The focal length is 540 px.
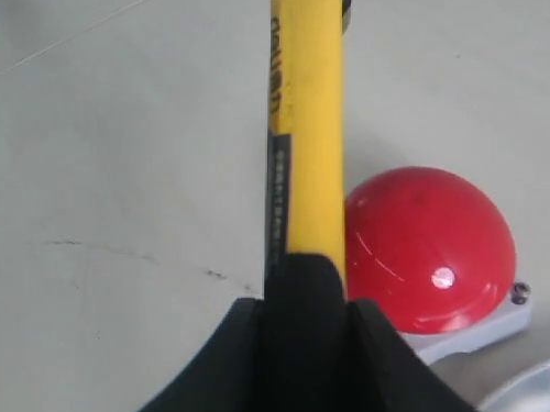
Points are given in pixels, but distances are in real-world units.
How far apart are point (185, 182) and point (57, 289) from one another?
0.112 meters

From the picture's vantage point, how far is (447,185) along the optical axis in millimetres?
263

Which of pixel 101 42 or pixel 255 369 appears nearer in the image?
pixel 255 369

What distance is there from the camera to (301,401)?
8.1 cm

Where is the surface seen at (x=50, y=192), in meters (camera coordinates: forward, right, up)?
(0.439, -0.177, 0.011)

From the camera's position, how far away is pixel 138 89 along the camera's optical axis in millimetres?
502

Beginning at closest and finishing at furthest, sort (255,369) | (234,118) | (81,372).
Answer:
1. (255,369)
2. (81,372)
3. (234,118)

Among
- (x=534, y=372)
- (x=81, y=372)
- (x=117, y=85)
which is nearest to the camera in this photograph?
(x=534, y=372)

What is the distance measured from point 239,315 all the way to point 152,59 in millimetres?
470

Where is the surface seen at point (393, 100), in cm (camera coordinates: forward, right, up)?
(40.9, 9.1, 8.1)

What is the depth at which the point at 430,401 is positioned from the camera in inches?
2.75

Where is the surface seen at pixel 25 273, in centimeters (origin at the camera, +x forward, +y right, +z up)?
(39.1, -17.3, -4.6)

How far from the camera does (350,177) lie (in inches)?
14.66

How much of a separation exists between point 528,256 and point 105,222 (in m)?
0.285

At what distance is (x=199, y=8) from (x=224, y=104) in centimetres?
17.0

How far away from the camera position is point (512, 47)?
412mm

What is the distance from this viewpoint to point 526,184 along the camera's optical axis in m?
0.334

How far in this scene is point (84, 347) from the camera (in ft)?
1.115

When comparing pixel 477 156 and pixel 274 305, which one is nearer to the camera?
pixel 274 305

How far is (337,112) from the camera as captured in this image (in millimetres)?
111

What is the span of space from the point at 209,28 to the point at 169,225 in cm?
24.7

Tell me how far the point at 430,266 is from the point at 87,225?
0.865ft
